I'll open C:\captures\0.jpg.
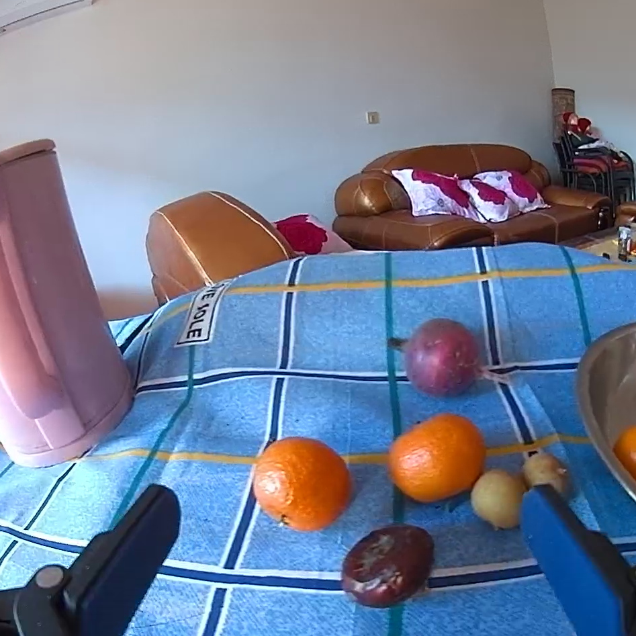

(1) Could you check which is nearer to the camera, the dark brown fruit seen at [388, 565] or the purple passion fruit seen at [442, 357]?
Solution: The dark brown fruit.
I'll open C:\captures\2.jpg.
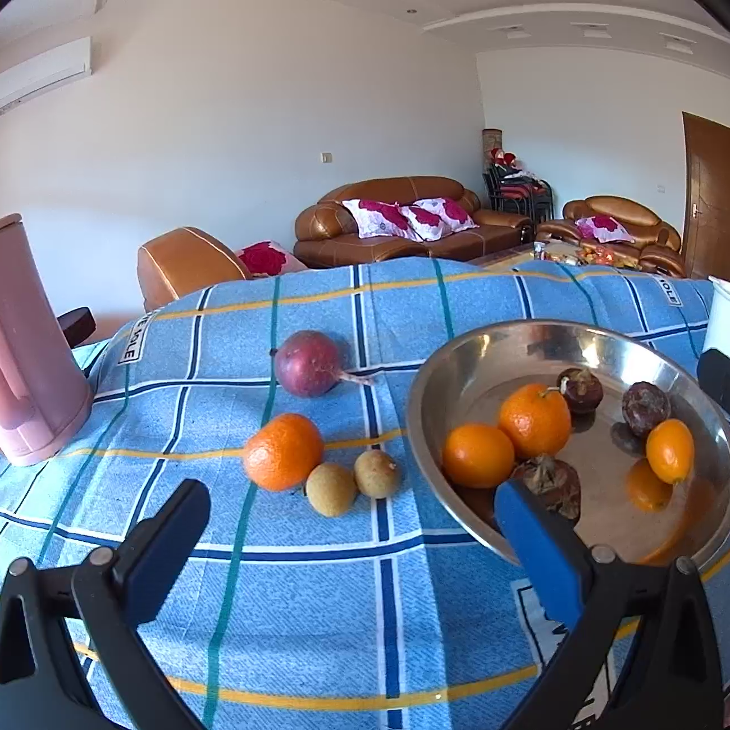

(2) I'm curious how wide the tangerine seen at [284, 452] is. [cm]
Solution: 4.8 centimeters.
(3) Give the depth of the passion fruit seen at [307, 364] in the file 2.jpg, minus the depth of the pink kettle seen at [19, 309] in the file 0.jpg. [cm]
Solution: 7.7 centimeters.
